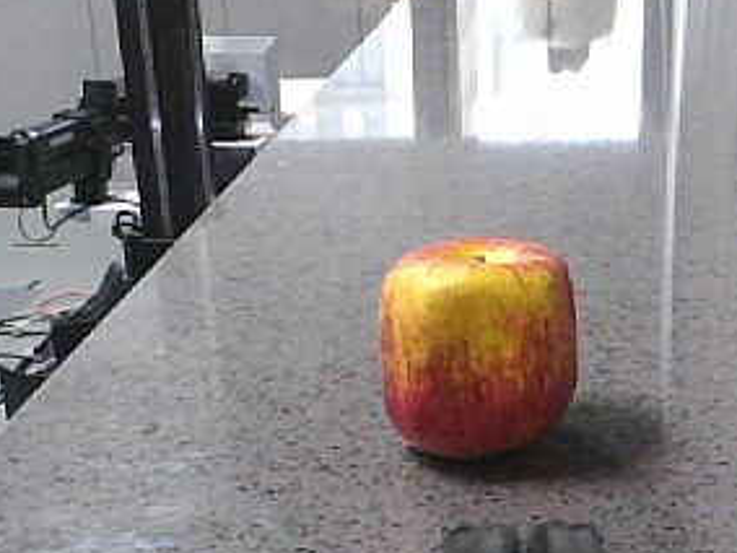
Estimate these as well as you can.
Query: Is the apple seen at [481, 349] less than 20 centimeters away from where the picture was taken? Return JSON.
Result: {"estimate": false}
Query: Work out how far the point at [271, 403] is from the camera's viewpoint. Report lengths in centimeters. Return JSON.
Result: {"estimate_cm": 47.6}
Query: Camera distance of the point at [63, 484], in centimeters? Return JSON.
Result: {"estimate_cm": 42.6}
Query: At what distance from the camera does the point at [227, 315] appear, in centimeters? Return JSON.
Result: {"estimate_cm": 57.4}
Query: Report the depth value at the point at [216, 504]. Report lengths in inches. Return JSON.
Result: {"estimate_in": 15.9}
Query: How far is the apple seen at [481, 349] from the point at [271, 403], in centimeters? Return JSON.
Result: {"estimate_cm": 10.5}
